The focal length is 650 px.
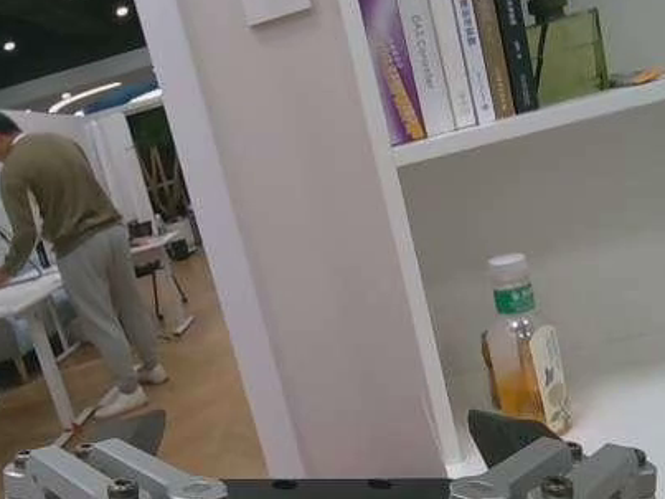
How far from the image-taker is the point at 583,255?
2.976ft

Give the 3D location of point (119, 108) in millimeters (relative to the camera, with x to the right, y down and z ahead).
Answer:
(-1763, -1165, 5294)

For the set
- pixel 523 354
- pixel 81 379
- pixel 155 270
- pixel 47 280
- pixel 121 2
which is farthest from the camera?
pixel 121 2

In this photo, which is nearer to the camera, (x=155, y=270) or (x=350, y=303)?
(x=350, y=303)

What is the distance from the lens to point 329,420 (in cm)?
95.6

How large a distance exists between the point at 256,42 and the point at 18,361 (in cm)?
376.0

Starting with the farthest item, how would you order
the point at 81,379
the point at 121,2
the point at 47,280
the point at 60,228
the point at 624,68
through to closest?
the point at 121,2, the point at 81,379, the point at 47,280, the point at 60,228, the point at 624,68

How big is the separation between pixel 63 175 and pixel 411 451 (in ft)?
7.760

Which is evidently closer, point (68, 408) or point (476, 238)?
point (476, 238)

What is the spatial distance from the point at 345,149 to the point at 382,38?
22.0cm

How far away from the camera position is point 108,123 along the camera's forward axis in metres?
5.221

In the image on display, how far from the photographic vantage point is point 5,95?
5.528m

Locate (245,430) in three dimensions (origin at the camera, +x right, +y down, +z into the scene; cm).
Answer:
(-37.1, 76.3, 269.3)

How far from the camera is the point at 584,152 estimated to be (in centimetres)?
88.4

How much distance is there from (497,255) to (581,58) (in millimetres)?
276

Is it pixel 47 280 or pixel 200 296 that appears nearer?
pixel 47 280

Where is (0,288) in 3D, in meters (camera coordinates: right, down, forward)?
(-1.698, 0.198, 3.196)

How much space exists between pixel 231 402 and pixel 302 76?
2.411 metres

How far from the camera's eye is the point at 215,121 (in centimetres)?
88.0

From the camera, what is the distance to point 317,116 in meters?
0.880

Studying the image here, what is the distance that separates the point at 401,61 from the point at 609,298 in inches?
18.28

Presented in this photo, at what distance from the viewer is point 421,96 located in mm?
696

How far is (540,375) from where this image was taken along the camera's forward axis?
690mm
